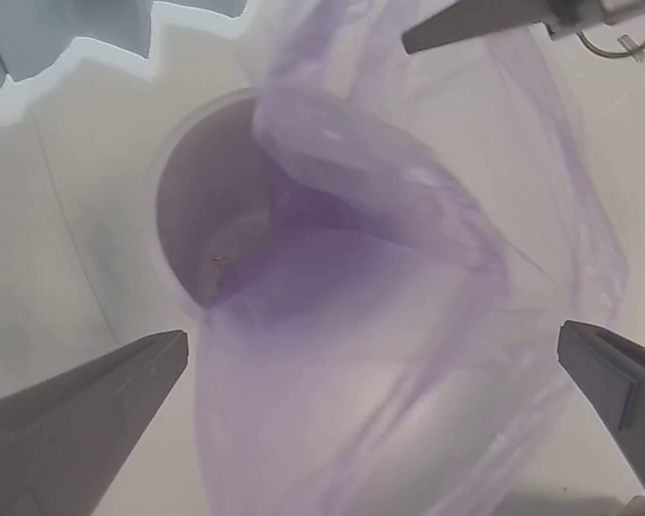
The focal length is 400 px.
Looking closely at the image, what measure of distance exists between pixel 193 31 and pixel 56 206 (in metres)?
0.36

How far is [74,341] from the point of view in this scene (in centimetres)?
45.0

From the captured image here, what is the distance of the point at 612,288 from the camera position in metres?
0.65

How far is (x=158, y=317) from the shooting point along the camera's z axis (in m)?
0.48

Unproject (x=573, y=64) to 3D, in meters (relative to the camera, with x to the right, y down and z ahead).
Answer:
(0.653, -0.465, 0.815)

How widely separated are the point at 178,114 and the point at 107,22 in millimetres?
178

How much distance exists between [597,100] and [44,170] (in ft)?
3.76

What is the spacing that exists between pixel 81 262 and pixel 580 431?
0.74 m

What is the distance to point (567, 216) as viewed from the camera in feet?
2.17

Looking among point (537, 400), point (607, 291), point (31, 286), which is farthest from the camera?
point (607, 291)

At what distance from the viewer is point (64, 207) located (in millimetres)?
483

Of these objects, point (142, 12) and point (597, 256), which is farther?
point (597, 256)

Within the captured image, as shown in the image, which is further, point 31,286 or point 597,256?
point 597,256

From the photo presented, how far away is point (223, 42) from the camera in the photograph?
1.987ft

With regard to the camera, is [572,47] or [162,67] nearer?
[162,67]

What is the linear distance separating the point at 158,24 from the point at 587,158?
2.944 feet

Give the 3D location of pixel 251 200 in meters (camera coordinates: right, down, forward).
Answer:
(-0.089, -0.069, 0.494)

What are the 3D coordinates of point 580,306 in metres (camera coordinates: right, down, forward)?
(0.431, 0.106, 0.613)

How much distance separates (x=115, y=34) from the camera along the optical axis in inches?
19.95

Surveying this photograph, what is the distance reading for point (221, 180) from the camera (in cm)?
40.8

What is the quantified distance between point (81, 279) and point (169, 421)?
19.5cm

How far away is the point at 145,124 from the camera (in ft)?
1.76

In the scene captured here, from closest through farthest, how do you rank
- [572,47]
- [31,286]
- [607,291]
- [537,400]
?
[31,286] → [537,400] → [607,291] → [572,47]
